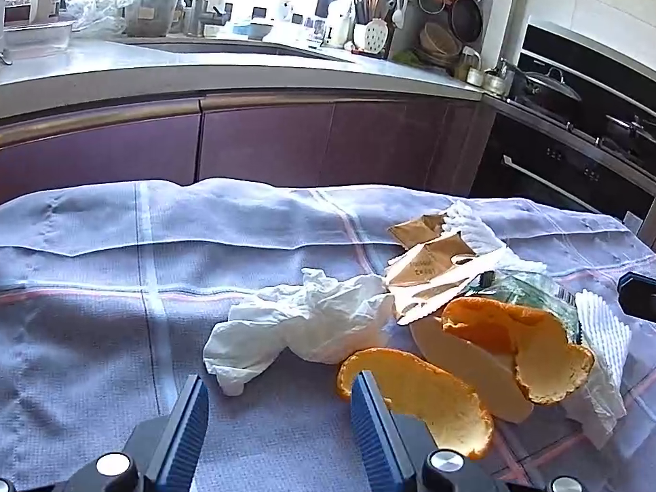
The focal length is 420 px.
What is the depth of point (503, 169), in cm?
142.4
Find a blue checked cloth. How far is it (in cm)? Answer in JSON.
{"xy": [84, 302], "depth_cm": 19.9}
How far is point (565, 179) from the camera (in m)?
1.275
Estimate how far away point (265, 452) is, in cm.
16.6
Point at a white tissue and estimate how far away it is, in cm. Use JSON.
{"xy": [325, 320], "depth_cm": 19.8}
